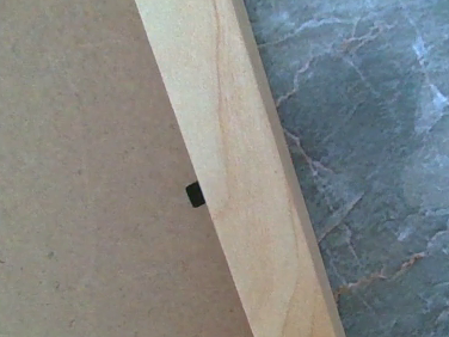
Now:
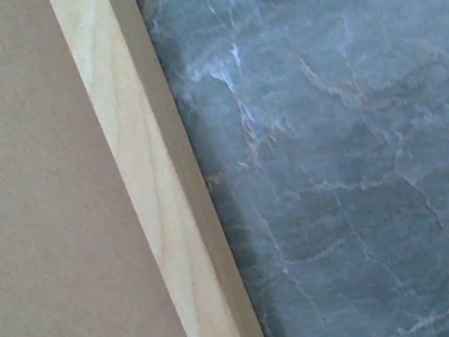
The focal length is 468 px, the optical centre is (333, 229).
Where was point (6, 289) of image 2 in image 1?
out of view
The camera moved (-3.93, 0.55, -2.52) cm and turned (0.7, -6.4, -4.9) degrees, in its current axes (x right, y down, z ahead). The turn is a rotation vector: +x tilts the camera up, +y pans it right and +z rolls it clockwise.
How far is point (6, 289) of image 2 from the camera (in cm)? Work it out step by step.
Match in image 1: out of view, so can't triangulate
Depth by eye ~ 15.1 cm
